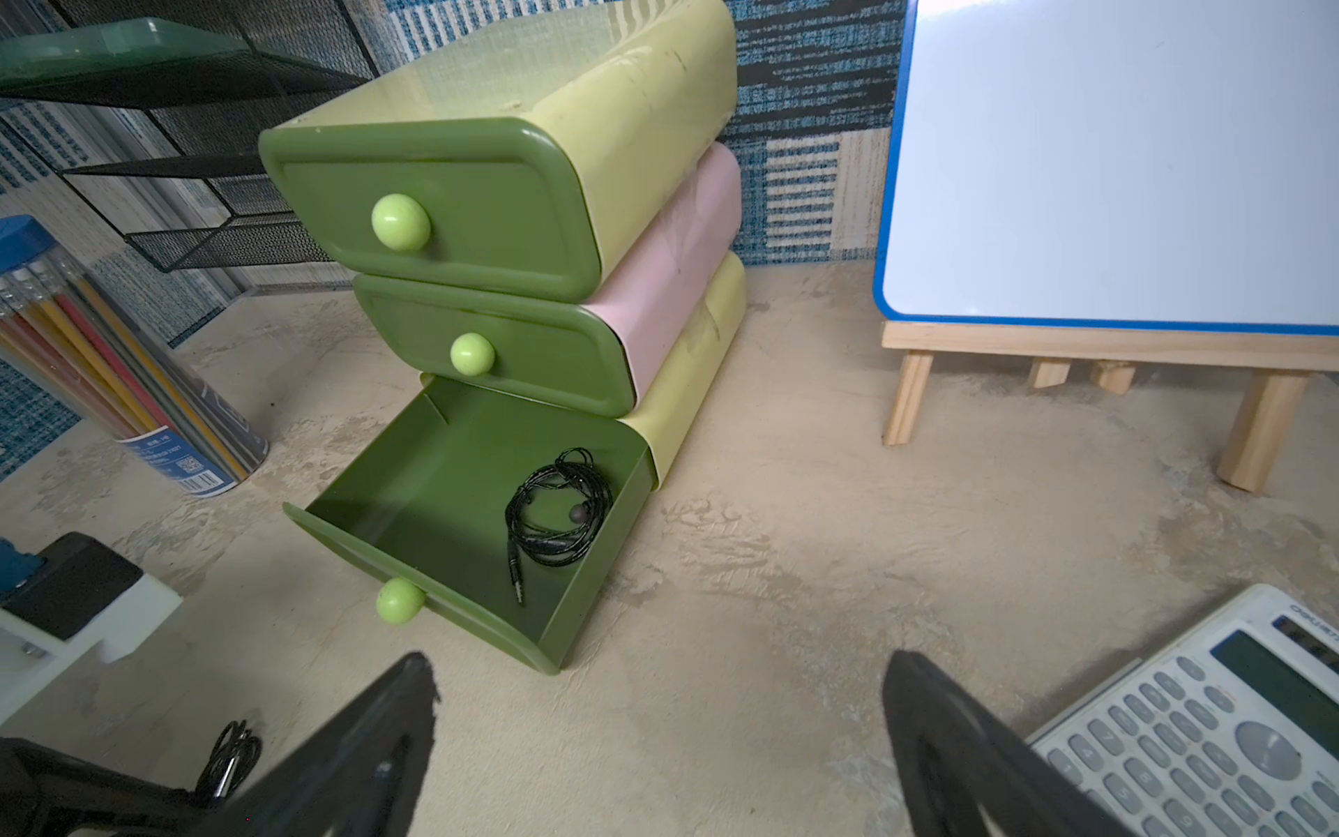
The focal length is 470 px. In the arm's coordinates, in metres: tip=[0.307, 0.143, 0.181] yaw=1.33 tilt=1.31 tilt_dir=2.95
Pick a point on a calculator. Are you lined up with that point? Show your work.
Calculator: pixel (1195, 725)
Going straight down, the gripper lands: below the image
Offset right in the image ≈ 0.202 m
Offset up in the image ≈ 0.031 m
Image right, in the arm's axes = (cos(yaw), sin(yaw)) = (cos(1.33), sin(1.33)) = (0.238, 0.971)
Image up, in the arm's axes = (-sin(yaw), cos(yaw)) = (-0.971, 0.238)
Move = offset right × image right + offset up × image up = 0.202 × (0.238, 0.971) + 0.031 × (-0.971, 0.238) = (0.018, 0.204) m
Target = tip + move = (0.307, 0.143) + (0.018, 0.204) = (0.325, 0.347) m
Length of the move = √(0.018² + 0.204²) = 0.205 m
Lined up (within 0.02 m)? 0.205 ≥ 0.02, so no
